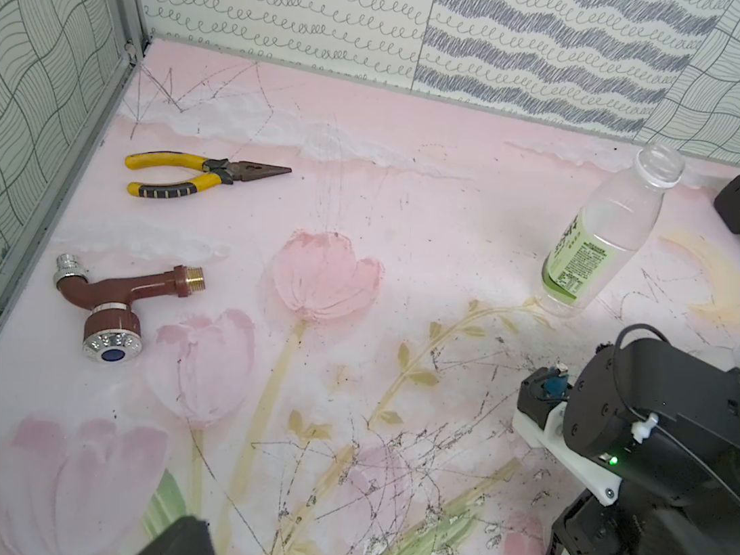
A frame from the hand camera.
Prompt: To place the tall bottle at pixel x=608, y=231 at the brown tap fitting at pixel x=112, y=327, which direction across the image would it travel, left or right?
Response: left

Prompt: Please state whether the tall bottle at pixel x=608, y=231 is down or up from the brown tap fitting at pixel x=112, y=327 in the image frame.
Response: up

